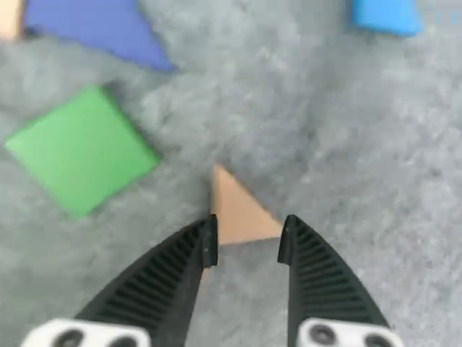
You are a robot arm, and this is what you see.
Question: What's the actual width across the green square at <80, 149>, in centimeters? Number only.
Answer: 3.8

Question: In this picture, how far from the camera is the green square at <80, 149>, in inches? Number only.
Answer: 4.6

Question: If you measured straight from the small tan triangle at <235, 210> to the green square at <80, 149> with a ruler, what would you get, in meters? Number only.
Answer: 0.065

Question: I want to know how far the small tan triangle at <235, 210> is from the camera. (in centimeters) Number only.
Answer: 13.9

